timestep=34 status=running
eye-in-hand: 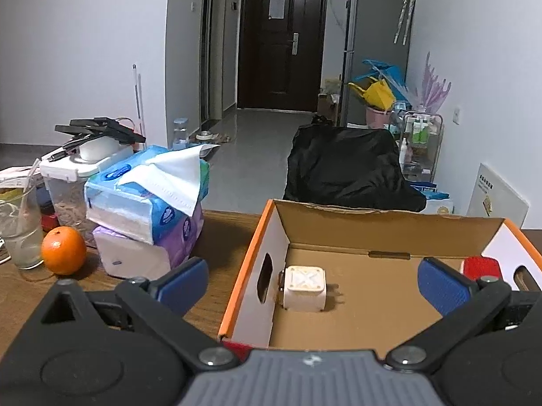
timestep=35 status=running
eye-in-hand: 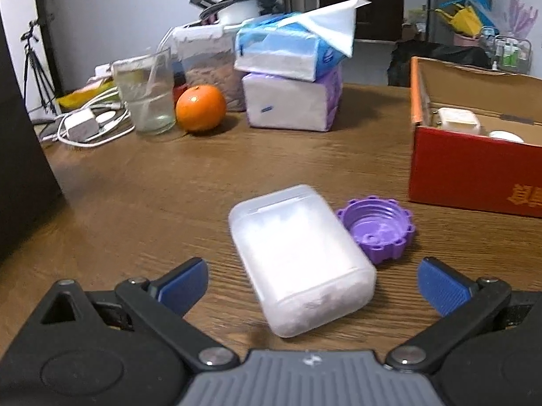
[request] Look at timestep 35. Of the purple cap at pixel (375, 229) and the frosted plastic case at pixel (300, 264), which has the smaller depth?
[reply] the frosted plastic case
